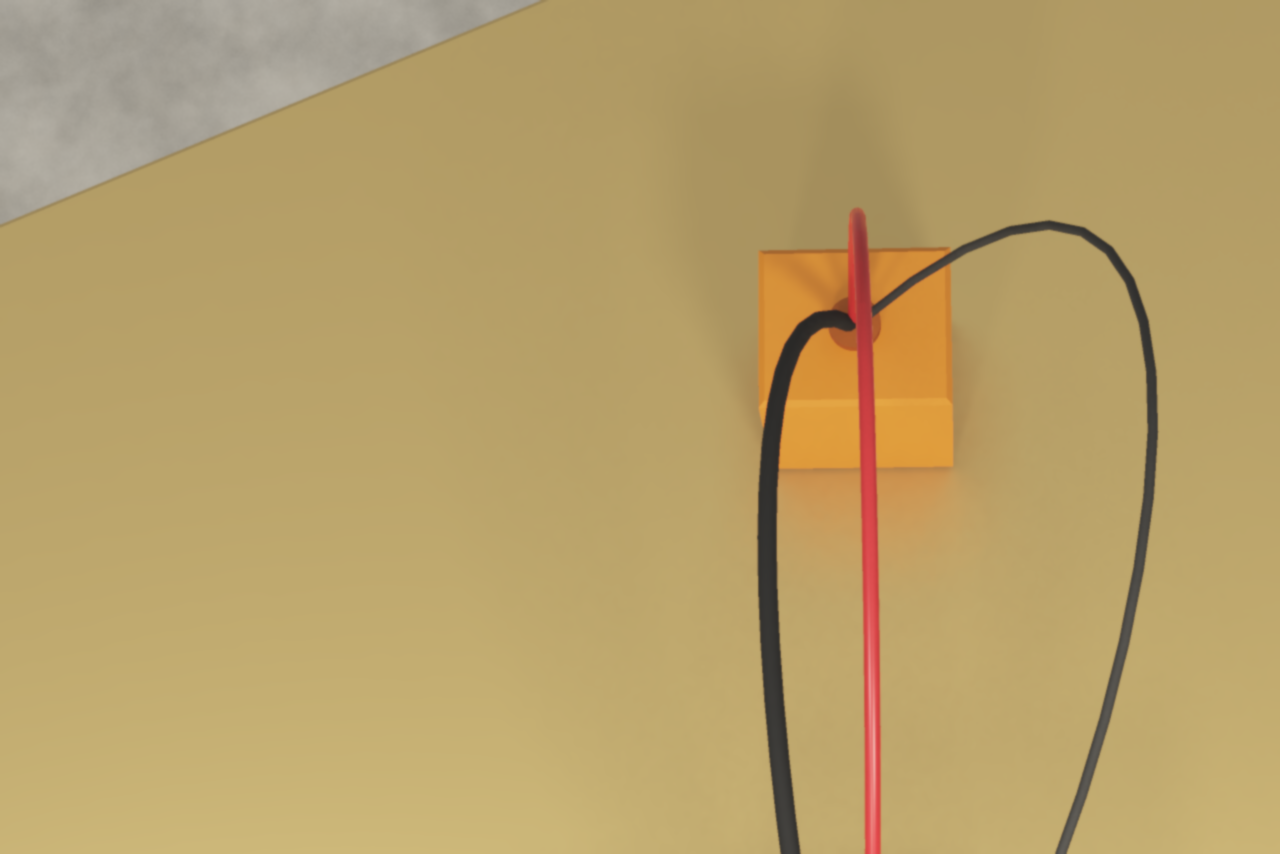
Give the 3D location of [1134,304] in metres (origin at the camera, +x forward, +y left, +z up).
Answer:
(1.041, -0.143, 0.035)

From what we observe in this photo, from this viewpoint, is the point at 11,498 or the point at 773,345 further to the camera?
the point at 11,498

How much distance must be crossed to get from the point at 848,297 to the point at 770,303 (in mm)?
36

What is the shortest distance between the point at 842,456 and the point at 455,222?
17.4 centimetres

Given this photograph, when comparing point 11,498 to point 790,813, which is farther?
point 11,498

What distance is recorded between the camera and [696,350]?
4.330ft

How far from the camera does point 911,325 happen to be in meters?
1.217

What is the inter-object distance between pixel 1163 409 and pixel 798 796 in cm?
19.2

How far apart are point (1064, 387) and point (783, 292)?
0.447 feet

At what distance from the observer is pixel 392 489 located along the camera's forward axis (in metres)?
1.317

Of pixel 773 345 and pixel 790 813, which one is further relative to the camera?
pixel 773 345

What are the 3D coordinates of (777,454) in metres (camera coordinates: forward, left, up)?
(1.121, -0.043, -0.009)

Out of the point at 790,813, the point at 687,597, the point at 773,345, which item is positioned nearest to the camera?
the point at 790,813

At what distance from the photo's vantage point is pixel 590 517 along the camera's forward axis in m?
1.308

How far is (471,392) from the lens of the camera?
52.10 inches

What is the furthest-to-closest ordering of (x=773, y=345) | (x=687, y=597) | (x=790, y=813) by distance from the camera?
1. (x=687, y=597)
2. (x=773, y=345)
3. (x=790, y=813)

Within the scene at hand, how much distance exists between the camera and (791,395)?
1215 millimetres

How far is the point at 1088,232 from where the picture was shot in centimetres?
108.5

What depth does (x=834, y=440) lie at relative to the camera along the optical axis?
126.2 cm

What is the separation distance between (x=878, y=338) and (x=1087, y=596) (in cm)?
13.9

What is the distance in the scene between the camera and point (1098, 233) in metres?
1.317

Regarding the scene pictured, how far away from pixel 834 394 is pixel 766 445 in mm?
96

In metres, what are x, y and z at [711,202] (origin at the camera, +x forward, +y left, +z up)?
(1.333, -0.026, 0.083)
